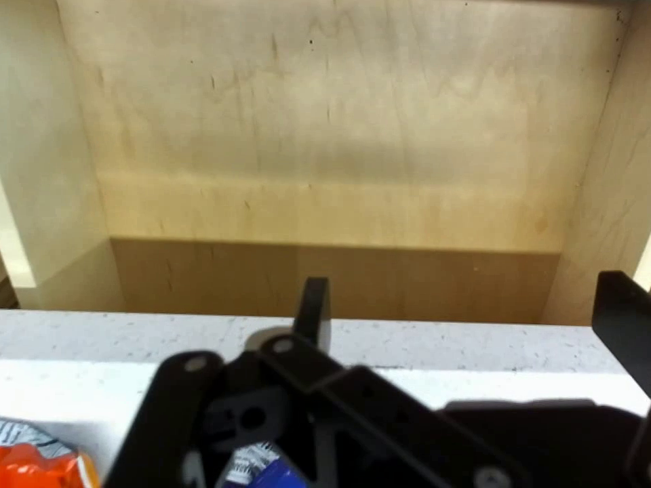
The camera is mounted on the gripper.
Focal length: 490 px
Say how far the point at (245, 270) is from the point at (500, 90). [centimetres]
22.6 centimetres
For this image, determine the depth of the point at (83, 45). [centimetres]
31.5 centimetres
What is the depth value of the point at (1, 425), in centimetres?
25.1 centimetres
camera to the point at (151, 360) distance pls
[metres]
0.238 metres
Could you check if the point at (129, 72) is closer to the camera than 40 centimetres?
yep
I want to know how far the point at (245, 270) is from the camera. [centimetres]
38.9 centimetres
